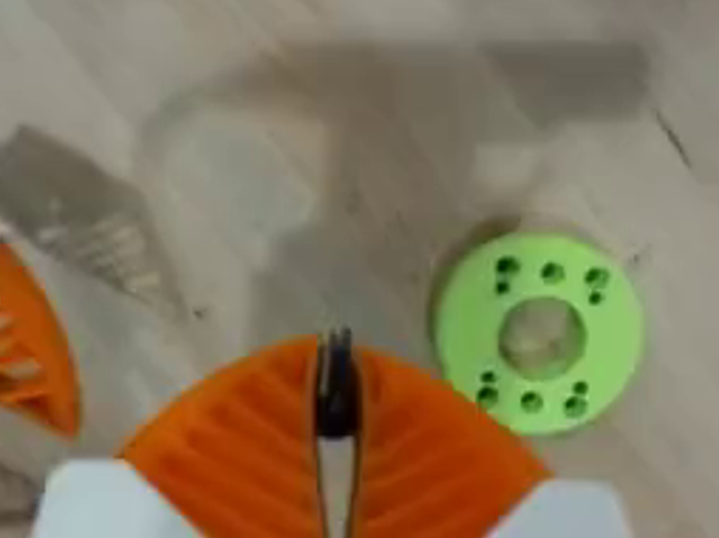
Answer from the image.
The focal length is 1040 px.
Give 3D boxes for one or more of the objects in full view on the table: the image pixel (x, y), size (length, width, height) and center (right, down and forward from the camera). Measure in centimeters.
1. green object: [561, 386]; [9.1, 8.3, 2.2]; [7.7, 2.5, 45.7] cm

